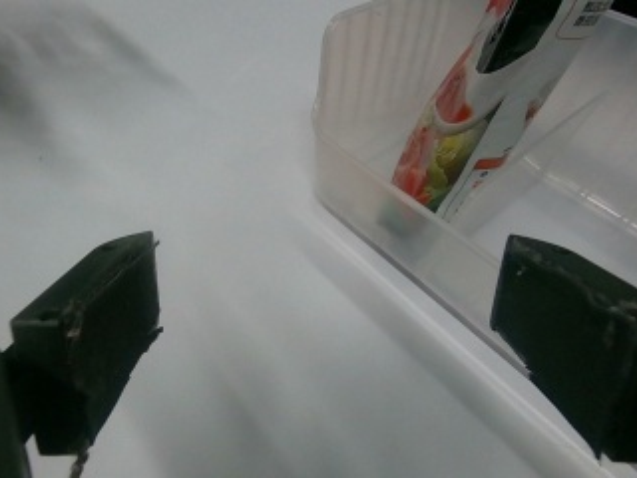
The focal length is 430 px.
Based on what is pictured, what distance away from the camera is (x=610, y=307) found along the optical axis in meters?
0.07

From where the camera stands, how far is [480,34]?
15.3 centimetres

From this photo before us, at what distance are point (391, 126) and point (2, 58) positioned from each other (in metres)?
0.30

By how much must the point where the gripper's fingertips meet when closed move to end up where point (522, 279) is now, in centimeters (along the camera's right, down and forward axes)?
(4.1, 0.2, -2.4)

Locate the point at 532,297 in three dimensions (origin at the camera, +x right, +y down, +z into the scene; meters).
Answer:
(0.041, 0.011, 0.087)

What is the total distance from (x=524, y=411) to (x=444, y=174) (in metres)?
0.10

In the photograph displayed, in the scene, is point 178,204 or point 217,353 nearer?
point 217,353

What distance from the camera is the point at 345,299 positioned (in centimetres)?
21.0

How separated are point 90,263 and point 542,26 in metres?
0.15

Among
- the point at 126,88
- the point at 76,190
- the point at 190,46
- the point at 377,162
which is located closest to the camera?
the point at 76,190

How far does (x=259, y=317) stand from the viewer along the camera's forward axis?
0.20 m

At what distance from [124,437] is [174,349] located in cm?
3.9

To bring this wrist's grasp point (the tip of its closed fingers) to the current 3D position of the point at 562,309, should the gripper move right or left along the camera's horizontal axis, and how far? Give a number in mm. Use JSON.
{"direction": "right", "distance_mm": 43}

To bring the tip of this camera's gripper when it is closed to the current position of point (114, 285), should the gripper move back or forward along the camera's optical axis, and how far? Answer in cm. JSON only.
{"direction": "back", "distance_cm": 4.0}

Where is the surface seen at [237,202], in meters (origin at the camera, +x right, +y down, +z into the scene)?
(-0.046, -0.021, 0.243)

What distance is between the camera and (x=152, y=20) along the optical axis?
374 millimetres

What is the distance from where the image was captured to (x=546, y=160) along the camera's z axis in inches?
10.48

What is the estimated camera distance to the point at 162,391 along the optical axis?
0.17 metres

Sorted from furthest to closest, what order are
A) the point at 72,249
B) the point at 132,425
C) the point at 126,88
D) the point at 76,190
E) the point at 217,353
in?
the point at 126,88 > the point at 76,190 > the point at 72,249 > the point at 217,353 > the point at 132,425

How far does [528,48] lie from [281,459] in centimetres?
16.6

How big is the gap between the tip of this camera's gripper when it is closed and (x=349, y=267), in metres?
0.11

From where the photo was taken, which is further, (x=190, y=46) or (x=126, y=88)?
(x=190, y=46)

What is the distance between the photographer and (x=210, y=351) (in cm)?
18.5

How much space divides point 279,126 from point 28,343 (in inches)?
9.87

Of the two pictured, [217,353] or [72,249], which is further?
[72,249]

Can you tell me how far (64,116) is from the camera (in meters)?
0.28

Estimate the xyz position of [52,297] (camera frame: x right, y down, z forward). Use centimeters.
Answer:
(-4.2, 0.9, 6.5)
